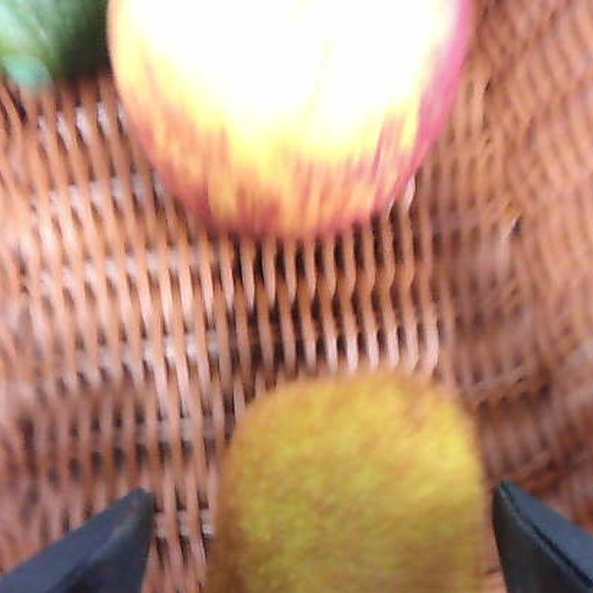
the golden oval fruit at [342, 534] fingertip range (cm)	1
